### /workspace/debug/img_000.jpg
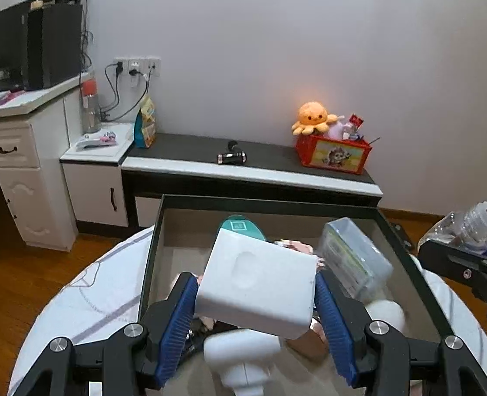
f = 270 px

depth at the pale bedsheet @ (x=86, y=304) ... 21.8 centimeters
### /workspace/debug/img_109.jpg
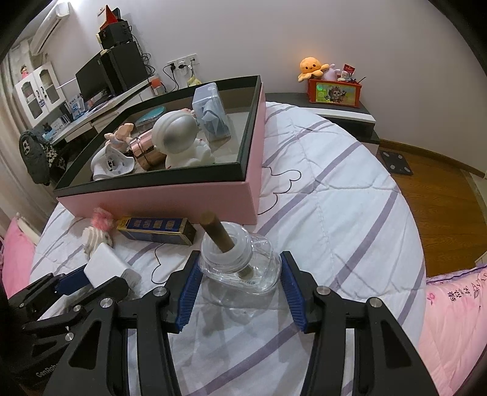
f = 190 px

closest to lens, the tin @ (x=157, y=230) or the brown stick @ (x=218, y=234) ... the brown stick
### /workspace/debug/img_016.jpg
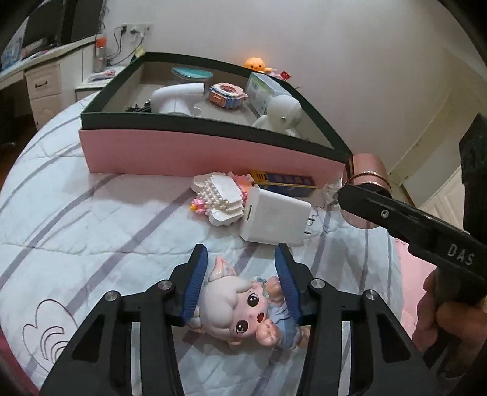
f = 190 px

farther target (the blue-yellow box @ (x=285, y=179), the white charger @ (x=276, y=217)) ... the blue-yellow box
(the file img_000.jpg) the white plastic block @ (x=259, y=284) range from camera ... 10.6 centimeters
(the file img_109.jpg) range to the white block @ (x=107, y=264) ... 12.3 centimeters
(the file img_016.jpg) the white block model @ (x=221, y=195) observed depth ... 13.4 centimeters
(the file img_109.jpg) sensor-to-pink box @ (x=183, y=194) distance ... 12.7 centimeters
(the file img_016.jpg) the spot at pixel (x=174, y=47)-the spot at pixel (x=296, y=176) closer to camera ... the spot at pixel (x=296, y=176)
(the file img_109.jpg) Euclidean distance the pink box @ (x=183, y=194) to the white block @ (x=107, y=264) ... 9.0 centimeters
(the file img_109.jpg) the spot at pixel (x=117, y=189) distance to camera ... 13.3 centimeters
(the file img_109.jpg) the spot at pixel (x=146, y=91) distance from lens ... 104.3 centimeters
